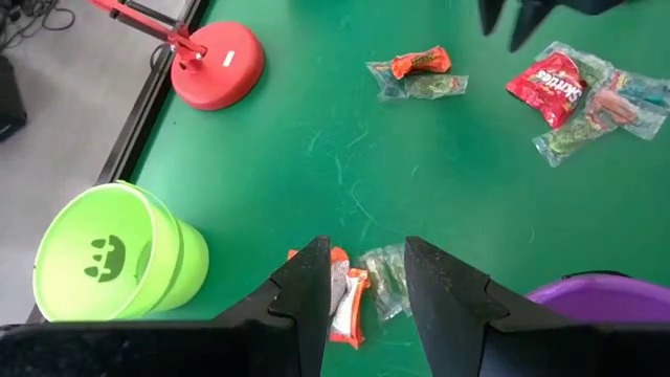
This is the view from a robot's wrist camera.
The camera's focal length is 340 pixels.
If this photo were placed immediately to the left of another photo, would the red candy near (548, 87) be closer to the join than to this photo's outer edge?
yes

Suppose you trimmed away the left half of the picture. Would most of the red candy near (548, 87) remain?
yes

